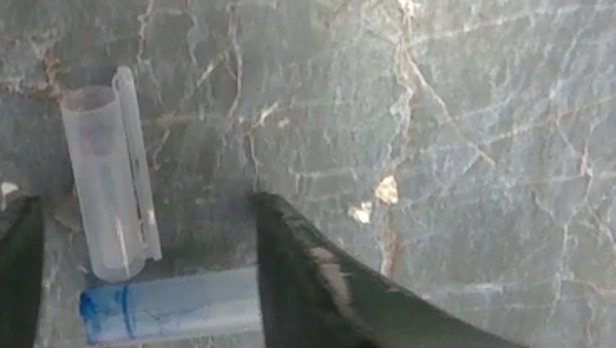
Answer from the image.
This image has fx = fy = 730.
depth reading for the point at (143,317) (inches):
6.1
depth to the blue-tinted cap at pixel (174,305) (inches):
6.2
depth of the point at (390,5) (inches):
5.3
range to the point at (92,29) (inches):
5.0
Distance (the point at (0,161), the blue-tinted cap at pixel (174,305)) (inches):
1.9
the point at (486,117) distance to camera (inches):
5.9
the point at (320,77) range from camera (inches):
5.5
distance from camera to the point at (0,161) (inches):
5.5
